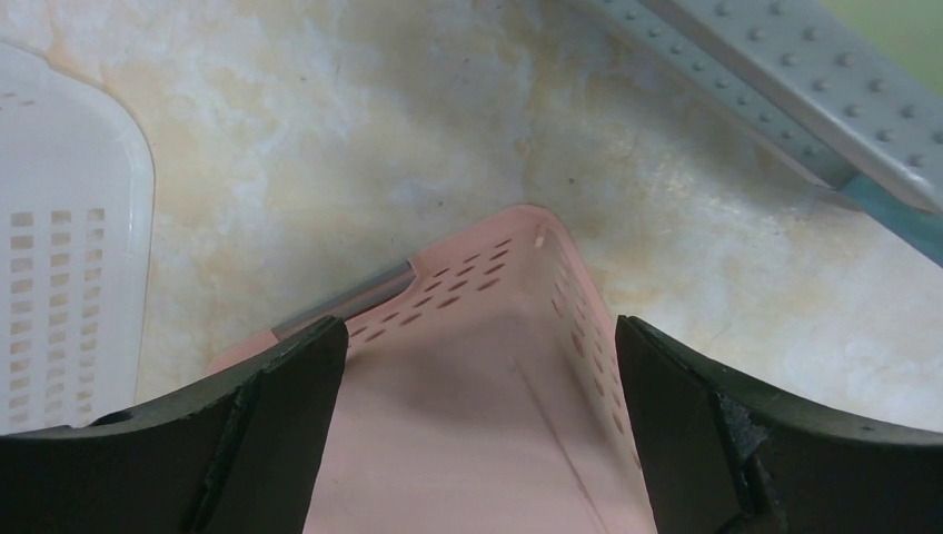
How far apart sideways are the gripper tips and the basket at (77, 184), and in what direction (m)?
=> left 0.179 m
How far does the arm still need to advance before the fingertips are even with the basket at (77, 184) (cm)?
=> 8.3 cm
